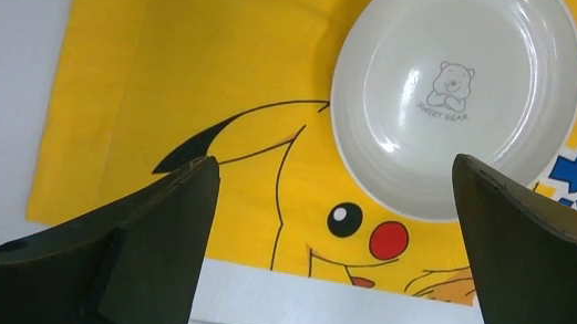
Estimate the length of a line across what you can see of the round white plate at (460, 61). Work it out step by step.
Real size ≈ 19.7 cm
Edge pixels: (336, 140), (575, 27)
Apparent size = √((575 - 336)² + (140 - 27)²) = 264 px
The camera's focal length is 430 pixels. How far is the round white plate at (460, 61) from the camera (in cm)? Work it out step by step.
Distance from the camera = focal length · real size / apparent size = 430 · 19.7 / 264 = 32.1 cm
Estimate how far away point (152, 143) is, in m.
0.299
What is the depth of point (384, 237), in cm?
35.8
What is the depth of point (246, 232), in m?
0.332
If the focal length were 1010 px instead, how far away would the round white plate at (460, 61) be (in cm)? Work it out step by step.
Distance from the camera = focal length · real size / apparent size = 1010 · 19.7 / 264 = 75.4 cm
